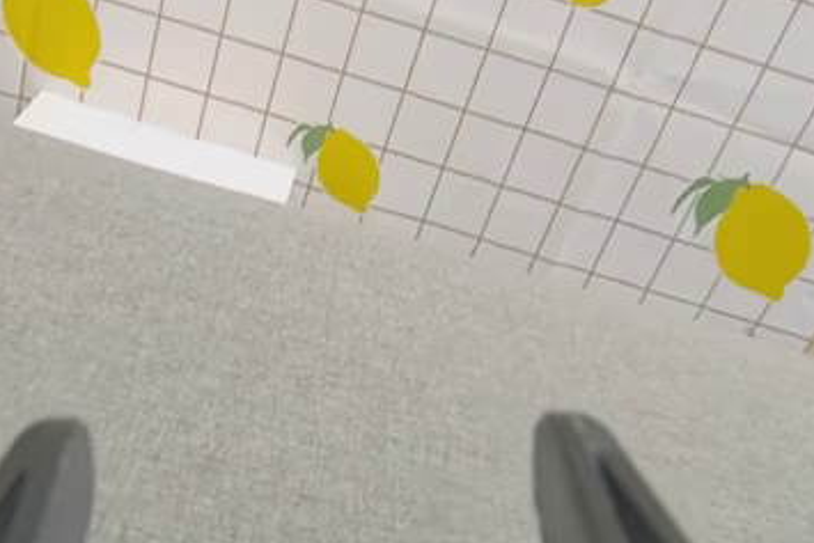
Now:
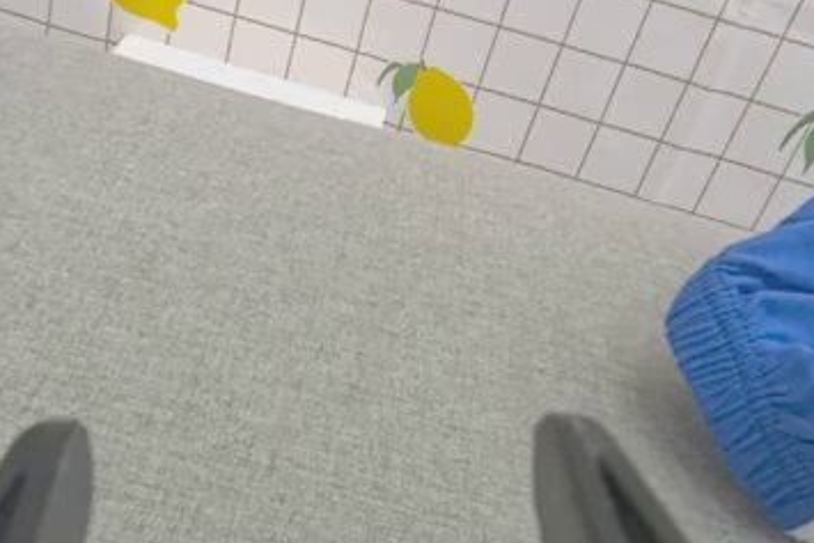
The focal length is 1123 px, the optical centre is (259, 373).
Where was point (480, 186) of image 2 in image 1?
[355, 258]
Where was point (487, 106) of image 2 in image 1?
[393, 168]
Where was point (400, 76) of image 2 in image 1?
[309, 138]
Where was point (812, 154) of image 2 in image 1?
[702, 218]
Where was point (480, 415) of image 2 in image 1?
[331, 485]
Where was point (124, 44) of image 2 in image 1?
[35, 103]
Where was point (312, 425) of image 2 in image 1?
[167, 495]
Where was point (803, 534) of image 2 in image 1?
out of view
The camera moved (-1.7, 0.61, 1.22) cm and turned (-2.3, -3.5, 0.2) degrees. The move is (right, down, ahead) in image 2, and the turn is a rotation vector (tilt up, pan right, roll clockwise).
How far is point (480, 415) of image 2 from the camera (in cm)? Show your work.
Same point in image 1: (331, 485)
Lens distortion: small
With the camera's turn undone = (331, 485) rotated by (2.3, 3.5, -0.2) degrees = (400, 440)
Shift in x = 400 − 480 = -80 px
Pixels from centre = 400 − 259 = 141 px
Depth = (focal length × move right − pixels from centre × move ahead) ÷ shift = (1123 × (-1.7) − 141 × 1.22) ÷ (-80) = (-1909.1 − 172.02) ÷ (-80) = -2081.12 ÷ (-80) = 26.0 cm
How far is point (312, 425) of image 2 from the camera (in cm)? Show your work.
Same point in image 1: (167, 495)
Lens distortion: small
With the camera's turn undone = (167, 495) rotated by (2.3, 3.5, -0.2) degrees = (236, 449)
Shift in x = 236 − 312 = -76 px
Pixels from centre = 236 − 259 = -23 px
Depth = (focal length × move right − pixels from centre × move ahead) ÷ shift = (1123 × (-1.7) − (-23) × 1.22) ÷ (-76) = (-1909.1 − (-28.06)) ÷ (-76) = -1881.04 ÷ (-76) = 24.8 cm
